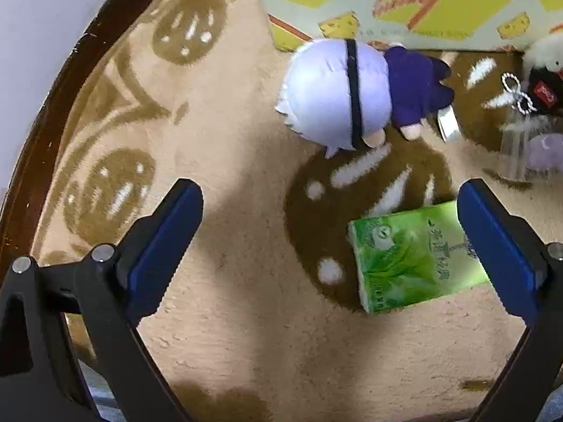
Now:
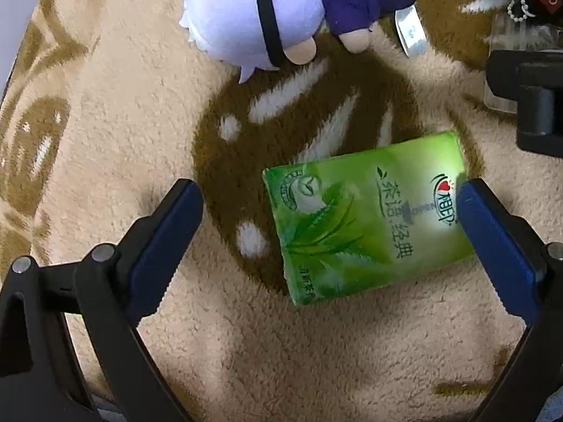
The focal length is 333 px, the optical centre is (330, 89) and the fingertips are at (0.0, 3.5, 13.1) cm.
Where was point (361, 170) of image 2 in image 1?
[418, 221]
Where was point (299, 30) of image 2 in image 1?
[375, 124]
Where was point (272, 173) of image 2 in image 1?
[359, 223]
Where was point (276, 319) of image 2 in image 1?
[346, 330]
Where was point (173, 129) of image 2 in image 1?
[267, 189]
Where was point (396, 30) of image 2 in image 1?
[437, 123]
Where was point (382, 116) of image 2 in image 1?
[426, 184]
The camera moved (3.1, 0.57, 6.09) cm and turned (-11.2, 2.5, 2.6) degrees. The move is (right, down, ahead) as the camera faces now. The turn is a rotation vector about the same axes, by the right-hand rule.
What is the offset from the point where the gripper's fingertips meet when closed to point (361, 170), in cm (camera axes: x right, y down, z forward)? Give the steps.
Same point in image 1: (418, 221)
Lens distortion: too large to triangulate
Depth by eye ≈ 11.2 cm
Right of the camera = (x − centre x) × depth / focal length = (361 − 330) × 11.2 / 333 = 1.0 cm
Down from the camera = (y − centre y) × depth / focal length = (170 − 89) × 11.2 / 333 = 2.7 cm
Offset = (right, down, depth) − fingertips = (1.0, 2.7, 11.2) − (0.0, 3.5, 13.1) = (1.0, -0.8, -1.9) cm
Between the fingers? maybe
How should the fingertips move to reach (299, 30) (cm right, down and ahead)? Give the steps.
Same point in image 1: (375, 124)
Lens distortion: small
With the camera's turn undone = (375, 124) rotated by (11.2, -2.5, -2.6) degrees = (360, 57)
Disparity in x = 360 − 299 = 61 px
Pixels from centre = 360 − 330 = 30 px
Depth = (focal length × move right − pixels from centre × move ahead) / disparity = (333 × 3.1 − 30 × 6.09) / 61 = (1032.3 − 182.7) / 61 = 849.6 / 61 = 13.9 cm
Right of the camera = (x − centre x) × depth / focal length = (299 − 330) × 13.9 / 333 = -1.3 cm
Down from the camera = (y − centre y) × depth / focal length = (30 − 89) × 13.9 / 333 = -2.5 cm
Offset = (right, down, depth) − fingertips = (-1.3, -2.5, 13.9) − (0.0, 3.5, 13.1) = (-1.3, -6.0, 0.8) cm
Between the fingers? no
